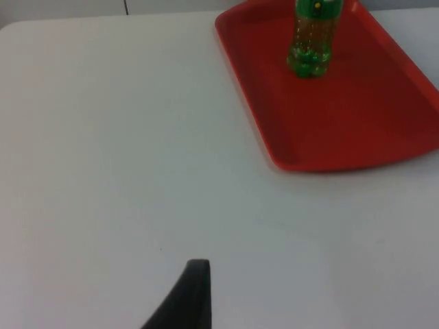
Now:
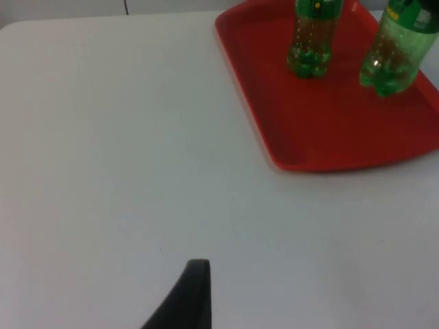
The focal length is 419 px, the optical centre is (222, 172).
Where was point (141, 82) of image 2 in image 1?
[141, 82]
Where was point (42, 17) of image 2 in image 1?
[42, 17]
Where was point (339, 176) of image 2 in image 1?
[340, 176]
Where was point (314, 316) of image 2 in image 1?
[314, 316]
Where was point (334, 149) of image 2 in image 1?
[334, 149]
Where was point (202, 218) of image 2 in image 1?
[202, 218]
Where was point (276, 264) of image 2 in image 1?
[277, 264]
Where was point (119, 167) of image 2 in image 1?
[119, 168]
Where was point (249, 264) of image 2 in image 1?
[249, 264]
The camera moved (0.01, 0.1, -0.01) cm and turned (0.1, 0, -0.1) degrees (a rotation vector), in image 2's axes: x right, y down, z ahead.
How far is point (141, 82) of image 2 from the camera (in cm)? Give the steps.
Same point in image 1: (141, 82)
Lens distortion: small
Corrected for the turn = (141, 82) rotated by (-0.1, 0, 0.1) degrees = (141, 83)
Parallax in y = 83 - 82 = 1 px, too small to triangulate
Depth by eye: about 61.2 cm
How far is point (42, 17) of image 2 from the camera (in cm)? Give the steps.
Same point in image 1: (42, 17)
Lens distortion: small
Corrected for the turn = (42, 17) rotated by (-0.1, 0, 0.1) degrees = (42, 18)
Parallax in y = 18 - 17 = 1 px, too small to triangulate
Depth by eye: about 71.3 cm
